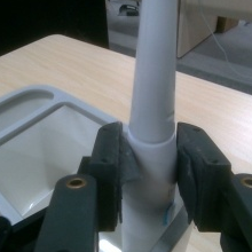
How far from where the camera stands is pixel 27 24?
37.64 inches

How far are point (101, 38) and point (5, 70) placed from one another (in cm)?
94.9

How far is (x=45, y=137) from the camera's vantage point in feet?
0.62

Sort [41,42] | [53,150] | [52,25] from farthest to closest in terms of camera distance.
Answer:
[52,25]
[41,42]
[53,150]

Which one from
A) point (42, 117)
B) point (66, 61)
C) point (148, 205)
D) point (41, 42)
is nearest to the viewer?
point (148, 205)

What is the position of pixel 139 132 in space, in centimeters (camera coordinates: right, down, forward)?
(0.5, 0.2, 8.6)

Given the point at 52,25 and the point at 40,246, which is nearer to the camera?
the point at 40,246

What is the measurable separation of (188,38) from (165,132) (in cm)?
167.0

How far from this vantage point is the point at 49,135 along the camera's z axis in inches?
7.55

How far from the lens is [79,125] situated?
180 mm

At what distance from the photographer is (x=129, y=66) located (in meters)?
0.42

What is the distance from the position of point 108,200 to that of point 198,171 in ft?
0.10

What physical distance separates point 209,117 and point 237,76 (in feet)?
4.37

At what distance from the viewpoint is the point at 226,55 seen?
165.7 cm

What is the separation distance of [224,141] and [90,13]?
1097 mm

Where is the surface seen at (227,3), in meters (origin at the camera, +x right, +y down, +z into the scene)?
(0.532, -0.640, 1.299)

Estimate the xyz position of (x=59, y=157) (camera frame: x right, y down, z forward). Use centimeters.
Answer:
(-5.8, 2.8, 21.8)

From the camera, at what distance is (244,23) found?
202.9cm

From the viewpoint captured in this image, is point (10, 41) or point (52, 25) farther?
point (52, 25)

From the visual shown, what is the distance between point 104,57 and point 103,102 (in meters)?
0.13

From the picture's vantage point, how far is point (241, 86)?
1408 mm

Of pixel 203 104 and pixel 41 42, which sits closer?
pixel 203 104

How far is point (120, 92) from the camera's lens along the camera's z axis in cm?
36.6
